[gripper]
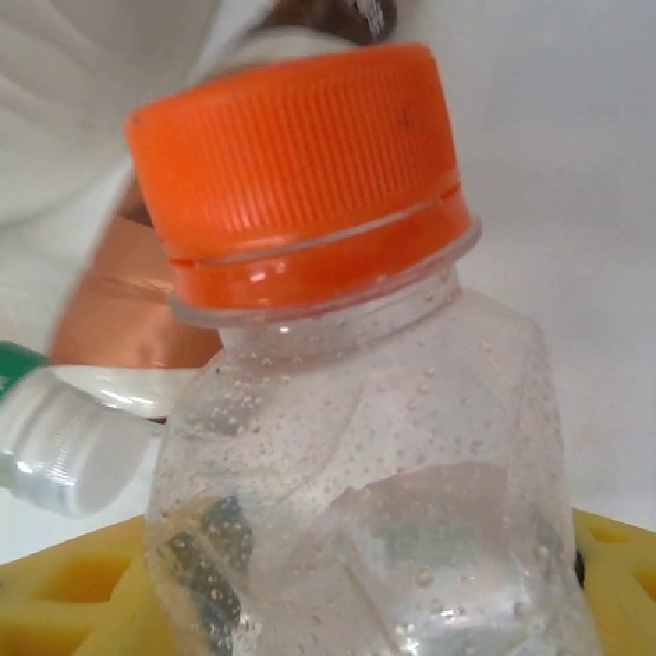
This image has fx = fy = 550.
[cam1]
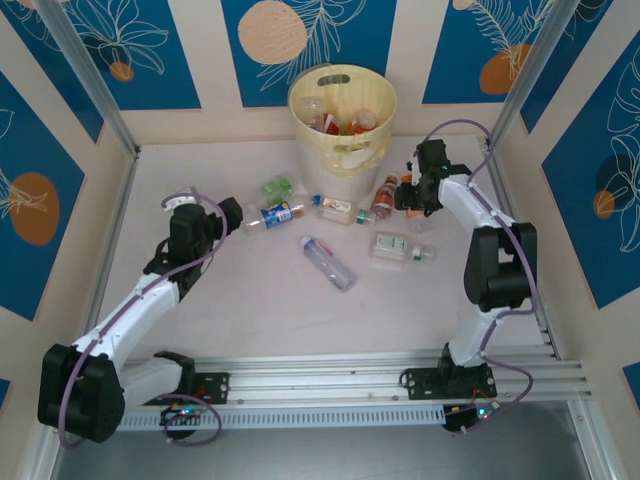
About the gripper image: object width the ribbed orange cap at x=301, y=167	0.026 meters
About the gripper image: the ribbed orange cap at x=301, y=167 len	0.038 meters
